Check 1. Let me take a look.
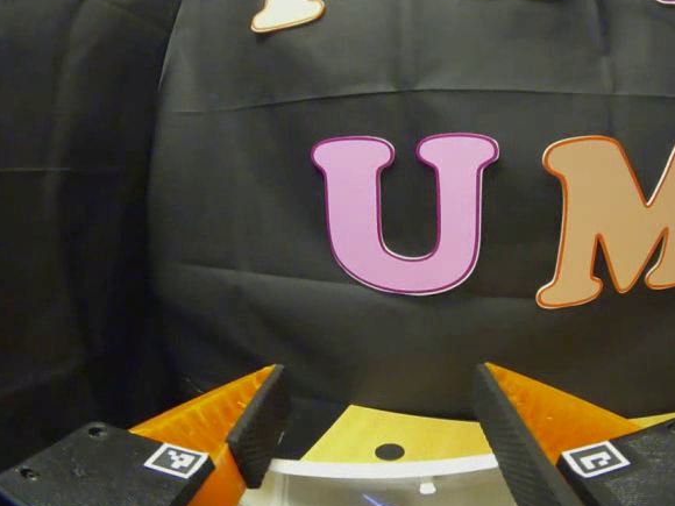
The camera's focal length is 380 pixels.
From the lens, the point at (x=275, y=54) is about 59 centimetres away.
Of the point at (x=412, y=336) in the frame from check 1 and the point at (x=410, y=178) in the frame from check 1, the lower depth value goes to the point at (x=410, y=178) in the frame from check 1.
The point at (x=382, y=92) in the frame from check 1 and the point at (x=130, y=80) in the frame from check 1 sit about 53 centimetres from each other.
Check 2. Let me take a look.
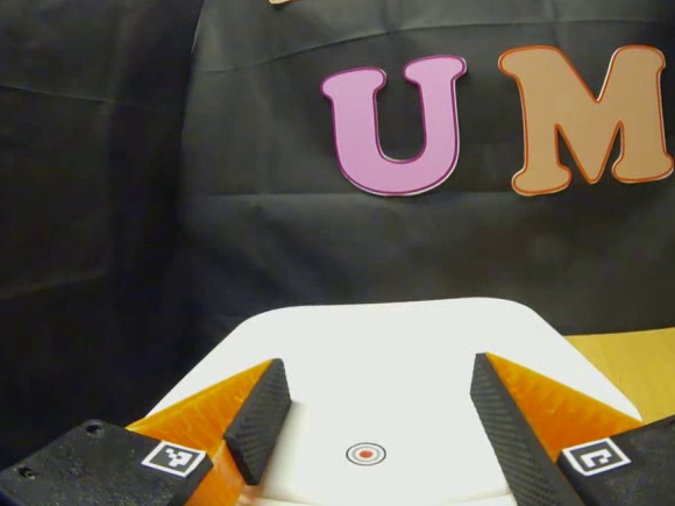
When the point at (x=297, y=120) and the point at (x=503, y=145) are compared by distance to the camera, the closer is the point at (x=503, y=145).
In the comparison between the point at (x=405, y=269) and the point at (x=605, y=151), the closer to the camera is the point at (x=605, y=151).
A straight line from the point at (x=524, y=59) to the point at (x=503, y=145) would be 18 centimetres long.
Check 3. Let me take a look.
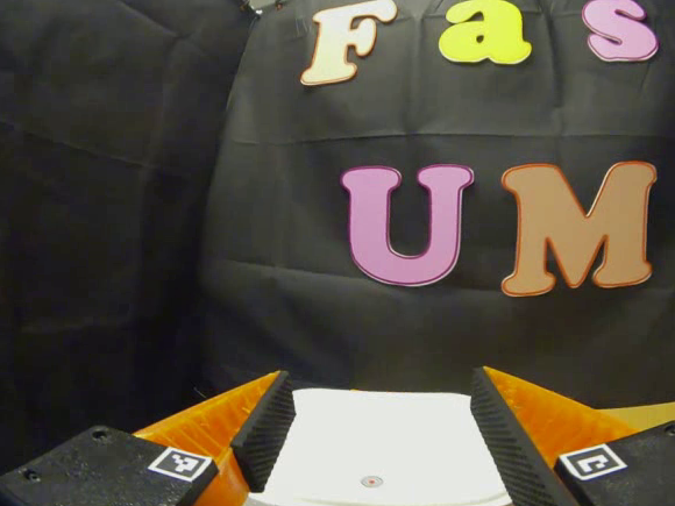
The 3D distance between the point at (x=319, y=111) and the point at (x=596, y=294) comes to 81 centimetres.
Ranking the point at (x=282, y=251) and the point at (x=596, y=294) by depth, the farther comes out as the point at (x=282, y=251).
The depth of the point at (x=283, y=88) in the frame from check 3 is 91 centimetres.
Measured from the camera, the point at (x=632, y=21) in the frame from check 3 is 48 centimetres away.
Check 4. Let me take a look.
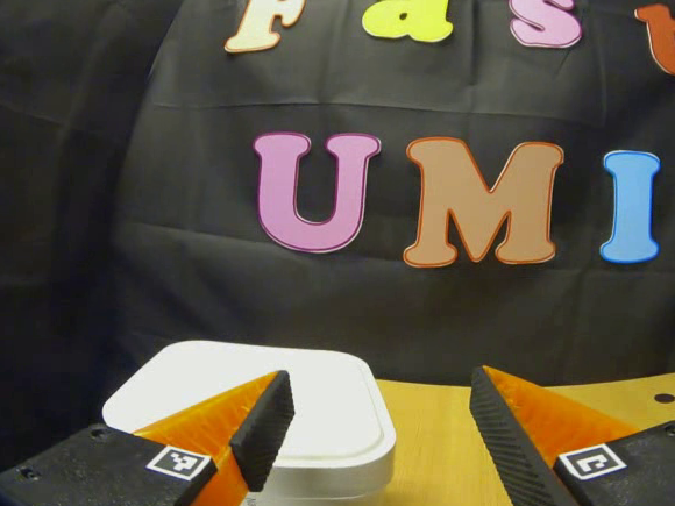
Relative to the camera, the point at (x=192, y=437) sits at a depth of 10 centimetres.
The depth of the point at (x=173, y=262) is 90 centimetres.
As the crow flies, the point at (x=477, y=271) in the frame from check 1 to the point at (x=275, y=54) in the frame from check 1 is 57 centimetres.
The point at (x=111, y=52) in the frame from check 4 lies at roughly 67 centimetres from the camera.
